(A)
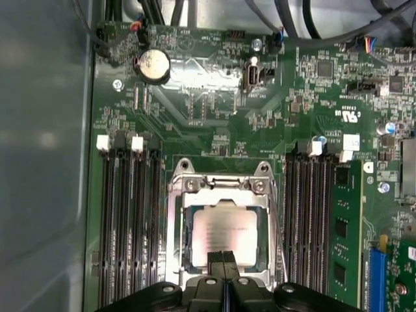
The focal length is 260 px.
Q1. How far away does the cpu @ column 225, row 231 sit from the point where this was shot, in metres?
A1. 0.17

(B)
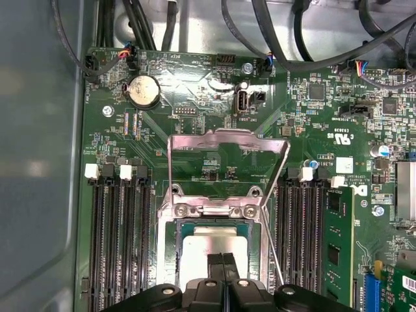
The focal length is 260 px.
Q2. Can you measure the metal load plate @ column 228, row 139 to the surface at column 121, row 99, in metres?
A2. 0.09

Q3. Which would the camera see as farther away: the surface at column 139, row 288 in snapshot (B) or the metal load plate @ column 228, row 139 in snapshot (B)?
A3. surface at column 139, row 288 in snapshot (B)

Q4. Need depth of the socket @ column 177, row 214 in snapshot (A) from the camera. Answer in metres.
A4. 0.17

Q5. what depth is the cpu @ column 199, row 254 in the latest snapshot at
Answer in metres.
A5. 0.17

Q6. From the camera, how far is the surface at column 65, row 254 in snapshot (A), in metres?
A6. 0.14

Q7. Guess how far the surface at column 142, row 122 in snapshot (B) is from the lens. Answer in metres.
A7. 0.17

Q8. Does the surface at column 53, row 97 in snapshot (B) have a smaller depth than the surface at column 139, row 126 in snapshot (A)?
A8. yes

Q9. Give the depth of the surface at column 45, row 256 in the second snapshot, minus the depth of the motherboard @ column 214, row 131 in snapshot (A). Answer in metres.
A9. -0.04

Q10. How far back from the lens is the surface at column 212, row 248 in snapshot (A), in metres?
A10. 0.17

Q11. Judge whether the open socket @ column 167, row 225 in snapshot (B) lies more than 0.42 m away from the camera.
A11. no

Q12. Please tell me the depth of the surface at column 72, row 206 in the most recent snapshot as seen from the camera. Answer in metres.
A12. 0.16

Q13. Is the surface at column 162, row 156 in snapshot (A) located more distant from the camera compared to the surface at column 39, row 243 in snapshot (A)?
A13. yes

